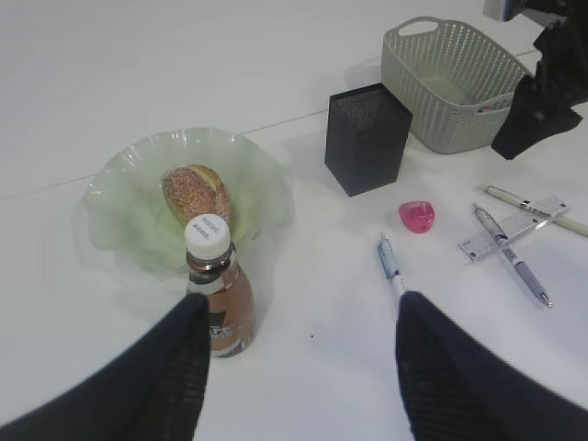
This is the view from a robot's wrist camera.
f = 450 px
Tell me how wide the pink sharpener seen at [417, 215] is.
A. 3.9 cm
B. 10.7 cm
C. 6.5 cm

A

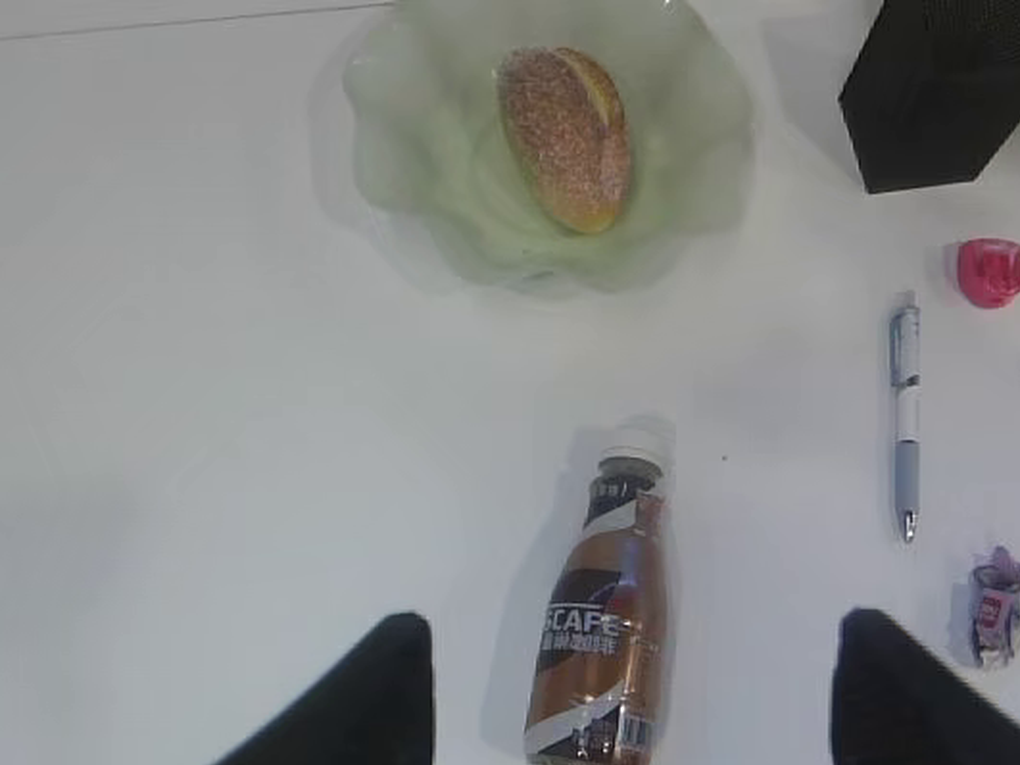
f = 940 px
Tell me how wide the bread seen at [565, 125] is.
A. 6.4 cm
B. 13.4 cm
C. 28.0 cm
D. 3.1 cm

A

